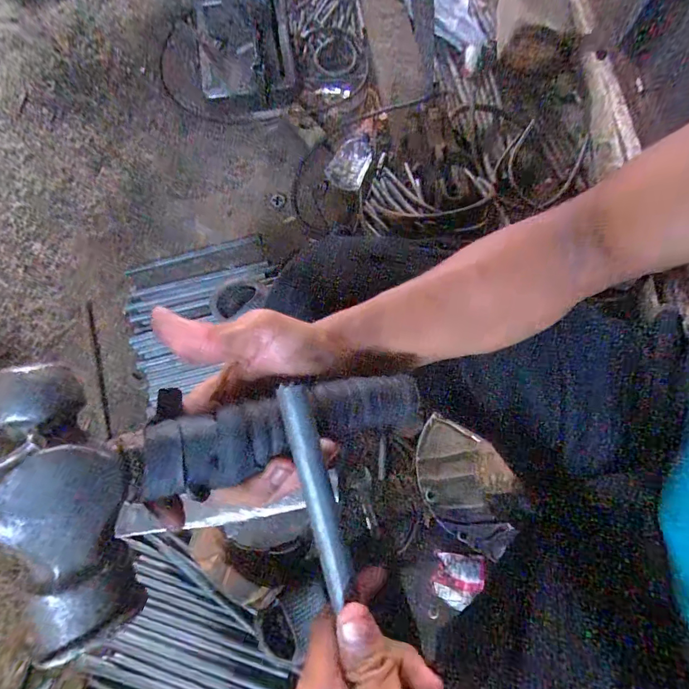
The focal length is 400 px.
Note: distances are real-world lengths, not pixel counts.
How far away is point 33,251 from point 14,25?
895mm

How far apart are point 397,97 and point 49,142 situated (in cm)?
104.8

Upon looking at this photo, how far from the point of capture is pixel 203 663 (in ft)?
2.325

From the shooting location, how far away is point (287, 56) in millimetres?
1206

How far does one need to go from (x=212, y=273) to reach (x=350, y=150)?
1.624 feet

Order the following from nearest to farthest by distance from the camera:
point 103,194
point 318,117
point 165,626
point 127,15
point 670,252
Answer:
point 670,252 → point 165,626 → point 103,194 → point 318,117 → point 127,15

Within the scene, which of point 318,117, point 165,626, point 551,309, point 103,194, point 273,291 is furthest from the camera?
point 318,117

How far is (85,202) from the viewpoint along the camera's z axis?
3.517 feet

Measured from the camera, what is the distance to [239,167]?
108.8cm

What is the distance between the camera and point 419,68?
1183 mm

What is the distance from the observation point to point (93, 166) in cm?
111.5

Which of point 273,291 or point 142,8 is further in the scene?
point 142,8

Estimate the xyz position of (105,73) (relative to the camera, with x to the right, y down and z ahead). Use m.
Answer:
(-0.743, -0.841, 1.238)

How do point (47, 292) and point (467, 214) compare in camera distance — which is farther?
point (47, 292)

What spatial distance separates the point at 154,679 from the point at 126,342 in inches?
26.01

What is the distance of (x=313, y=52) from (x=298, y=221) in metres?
0.599

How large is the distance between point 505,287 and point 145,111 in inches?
49.35

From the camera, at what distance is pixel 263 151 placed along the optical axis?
1.083 metres

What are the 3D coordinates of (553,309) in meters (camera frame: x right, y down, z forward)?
(0.164, -0.028, 0.313)

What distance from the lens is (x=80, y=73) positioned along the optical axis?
1210mm

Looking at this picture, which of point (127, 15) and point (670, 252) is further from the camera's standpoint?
point (127, 15)

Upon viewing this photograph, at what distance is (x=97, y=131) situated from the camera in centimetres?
114.9

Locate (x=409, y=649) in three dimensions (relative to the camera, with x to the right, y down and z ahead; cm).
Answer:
(3.6, 16.9, 22.1)
